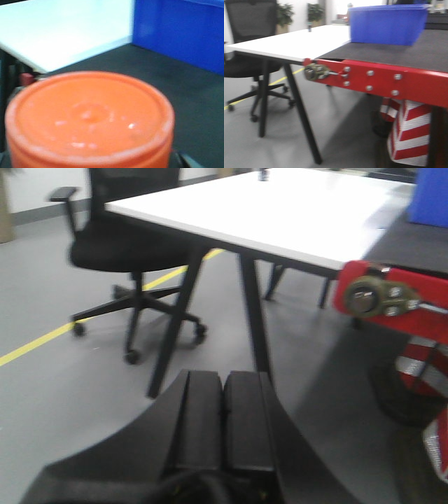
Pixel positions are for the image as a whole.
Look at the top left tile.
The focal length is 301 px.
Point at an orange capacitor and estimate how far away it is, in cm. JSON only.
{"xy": [89, 150], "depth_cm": 7.1}
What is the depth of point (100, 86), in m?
0.09
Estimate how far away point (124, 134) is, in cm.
7.5
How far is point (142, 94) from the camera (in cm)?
9.0
